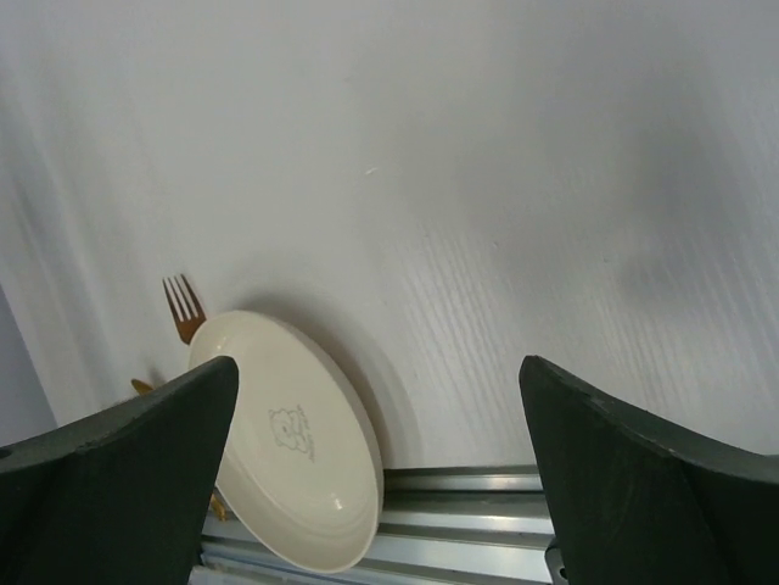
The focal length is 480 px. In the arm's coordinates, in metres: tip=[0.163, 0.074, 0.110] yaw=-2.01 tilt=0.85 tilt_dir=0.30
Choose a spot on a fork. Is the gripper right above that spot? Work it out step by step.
Fork: pixel (188, 313)
Where the gripper would land: (507, 292)
Error right in the image ≈ -0.272 m
Error up in the image ≈ -0.065 m
Image right, in the arm's axes = (cos(yaw), sin(yaw)) = (cos(-2.01), sin(-2.01)) = (-0.425, -0.905)
Image up, in the arm's axes = (-sin(yaw), cos(yaw)) = (0.905, -0.425)
Move = error right × image right + error up × image up = -0.272 × (-0.425, -0.905) + (-0.065) × (0.905, -0.425) = (0.057, 0.274) m
New position = tip + move = (0.163, 0.074) + (0.057, 0.274) = (0.220, 0.348) m
Distance to move = √(0.057² + 0.274²) = 0.280 m
Lined up (within 0.02 m)? 0.280 ≥ 0.02, so no
